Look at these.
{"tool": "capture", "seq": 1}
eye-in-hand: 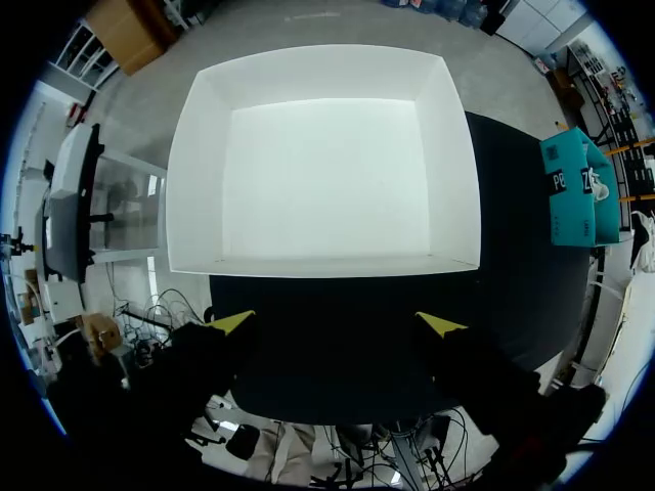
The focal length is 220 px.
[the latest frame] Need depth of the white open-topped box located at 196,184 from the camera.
That's 268mm.

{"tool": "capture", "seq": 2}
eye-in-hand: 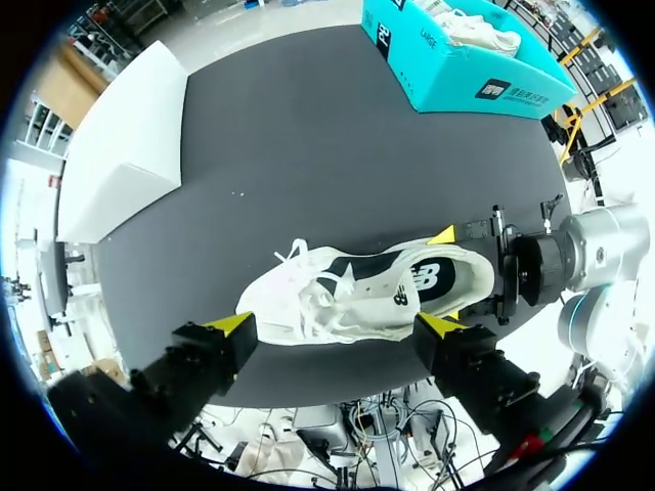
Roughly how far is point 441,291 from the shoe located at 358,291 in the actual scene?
Straight line: 115mm.

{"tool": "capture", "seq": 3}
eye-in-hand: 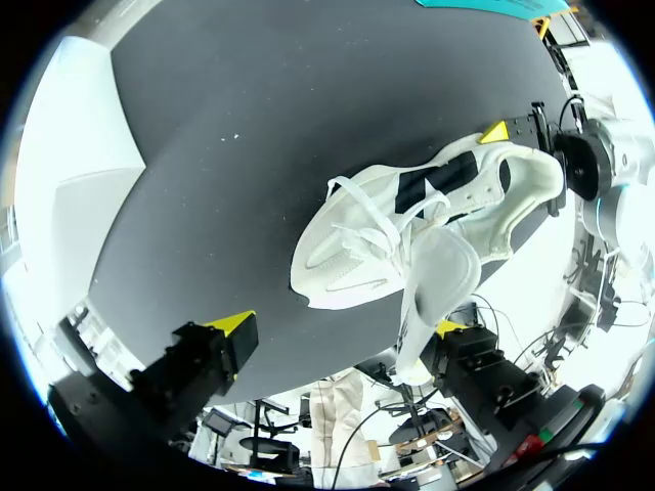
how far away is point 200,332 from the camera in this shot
Depth: 68mm.

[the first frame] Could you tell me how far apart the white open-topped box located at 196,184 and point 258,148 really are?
Roughly 133mm in a straight line.

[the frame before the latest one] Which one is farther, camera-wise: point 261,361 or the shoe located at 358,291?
Point 261,361 is the more distant one.

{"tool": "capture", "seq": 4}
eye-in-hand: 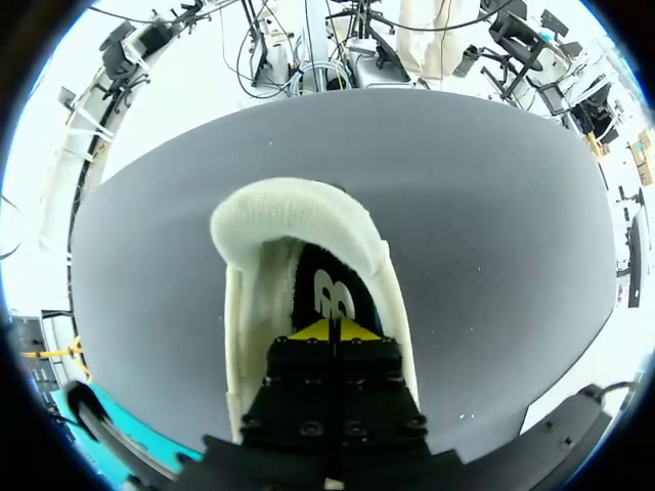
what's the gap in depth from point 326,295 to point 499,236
39mm more distance.

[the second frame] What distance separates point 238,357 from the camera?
83mm.

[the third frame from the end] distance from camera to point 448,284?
Maybe 230mm.

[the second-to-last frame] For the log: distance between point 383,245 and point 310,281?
Estimated: 72mm.

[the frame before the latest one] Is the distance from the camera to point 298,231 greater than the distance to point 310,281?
yep

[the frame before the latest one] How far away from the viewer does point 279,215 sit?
212mm or so.

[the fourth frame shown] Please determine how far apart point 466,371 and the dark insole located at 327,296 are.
I get 150mm.

